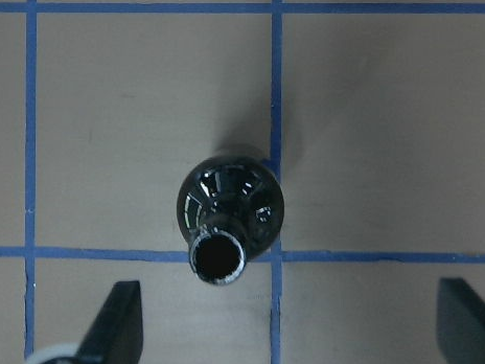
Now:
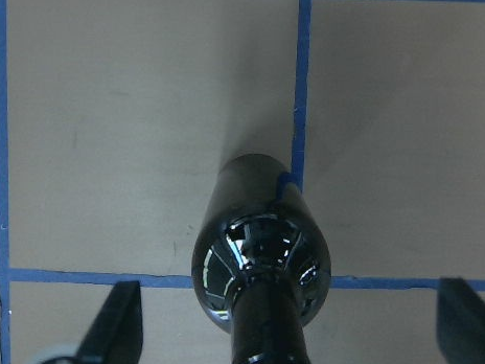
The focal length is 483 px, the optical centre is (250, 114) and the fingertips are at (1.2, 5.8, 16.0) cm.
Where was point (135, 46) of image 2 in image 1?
[139, 57]
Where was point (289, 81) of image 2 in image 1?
[266, 82]
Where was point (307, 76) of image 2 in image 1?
[281, 78]
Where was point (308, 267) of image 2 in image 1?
[263, 206]
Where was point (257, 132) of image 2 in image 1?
[241, 125]
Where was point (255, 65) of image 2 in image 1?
[237, 70]
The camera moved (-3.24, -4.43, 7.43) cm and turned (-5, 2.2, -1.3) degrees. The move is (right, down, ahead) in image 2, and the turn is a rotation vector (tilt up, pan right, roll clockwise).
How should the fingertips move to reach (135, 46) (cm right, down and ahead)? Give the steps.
In image 1: (139, 57)
Lens distortion: small
Without the rotation = (139, 57) rotated by (5, -2.2, 1.3) degrees = (119, 10)
Shift in y = 10 - 46 = -36 px
Pixels from centre = 10 - 114 = -104 px
Depth = (focal length * move down - pixels from centre * move ahead) / shift = (483 * (-4.43) - (-104) * 7.43) / (-36) = (-2139.69 - (-772.72)) / (-36) = -1366.97 / (-36) = 38.0 cm
Right of the camera = (x - centre x) * depth / focal length = (135 - 250) * 38.0 / 483 = -9.0 cm
Down from the camera = (y - centre y) * depth / focal length = (46 - 114) * 38.0 / 483 = -5.3 cm
Offset = (right, down, depth) - fingertips = (-9.0, -5.3, 38.0) - (1.2, 5.8, 16.0) = (-10.2, -11.1, 22.0) cm
Is that point where the fingertips would close? no
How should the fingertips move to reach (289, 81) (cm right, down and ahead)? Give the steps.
In image 1: (266, 82)
Lens distortion: small
Without the rotation = (266, 82) rotated by (5, -2.2, 1.3) degrees = (249, 40)
Shift in y = 40 - 81 = -41 px
Pixels from centre = 40 - 114 = -74 px
Depth = (focal length * move down - pixels from centre * move ahead) / shift = (483 * (-4.43) - (-74) * 7.43) / (-41) = (-2139.69 - (-549.82)) / (-41) = -1589.87 / (-41) = 38.8 cm
Right of the camera = (x - centre x) * depth / focal length = (289 - 250) * 38.8 / 483 = 3.1 cm
Down from the camera = (y - centre y) * depth / focal length = (81 - 114) * 38.8 / 483 = -2.7 cm
Offset = (right, down, depth) - fingertips = (3.1, -2.7, 38.8) - (1.2, 5.8, 16.0) = (1.9, -8.5, 22.8) cm
Is that point where the fingertips would close? no
